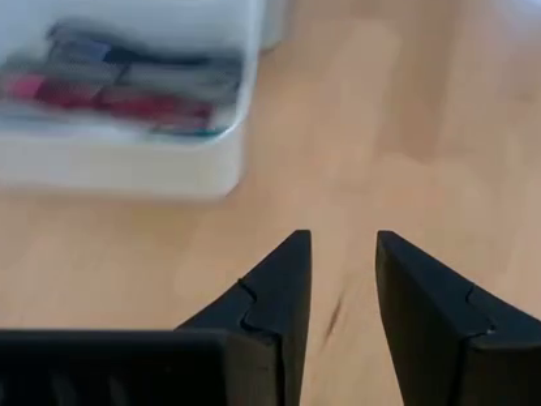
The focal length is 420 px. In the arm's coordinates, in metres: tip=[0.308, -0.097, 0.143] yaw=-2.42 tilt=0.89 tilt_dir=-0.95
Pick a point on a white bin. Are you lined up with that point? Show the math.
White bin: at (9, 0)
Where the gripper would land if it went straight down: (291, 345)
Gap right in the image ≈ -0.200 m
Gap up in the image ≈ 0.209 m
Image right, in the arm's axes = (cos(yaw), sin(yaw)) = (cos(-2.42), sin(-2.42)) = (-0.751, -0.661)
Image up, in the arm's axes = (-sin(yaw), cos(yaw)) = (0.661, -0.751)
Move = gap right · image right + gap up · image up = -0.200 · (-0.751, -0.661) + 0.209 · (0.661, -0.751) = (0.288, -0.025) m
New position = tip + move = (0.308, -0.097) + (0.288, -0.025) = (0.596, -0.122) m
Distance to move = √(0.288² + (-0.025)²) = 0.289 m
Lined up (within 0.02 m)? 0.289 ≥ 0.02, so no
